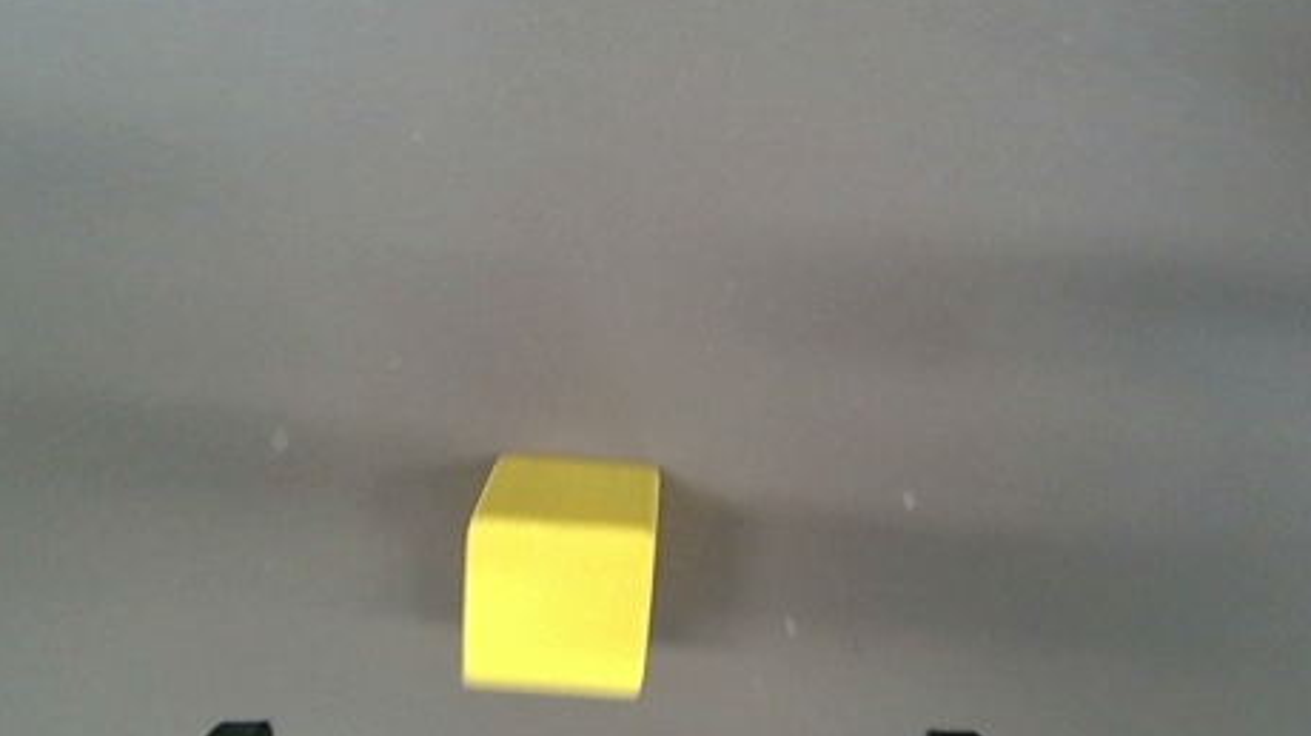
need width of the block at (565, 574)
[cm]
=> About 5.1 cm
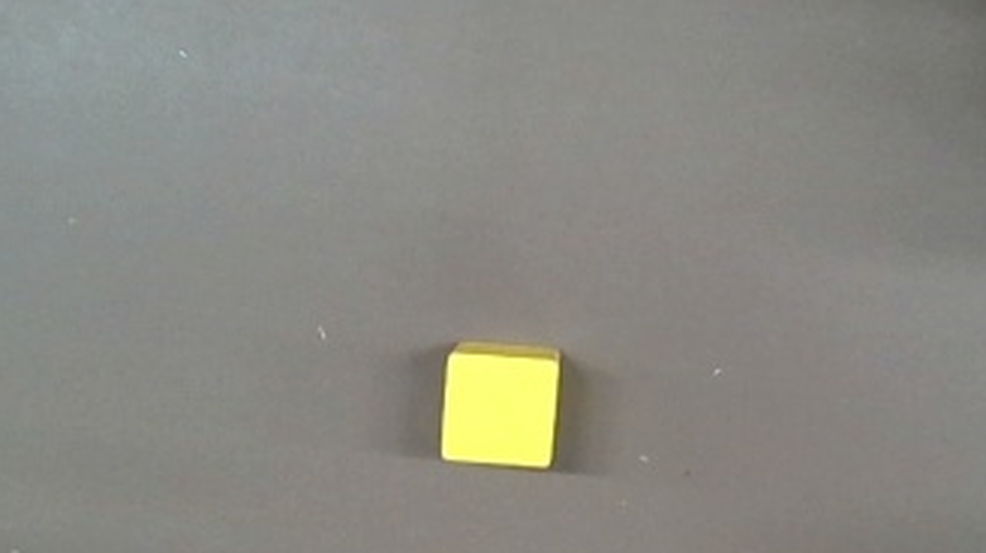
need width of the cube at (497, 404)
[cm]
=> About 5.1 cm
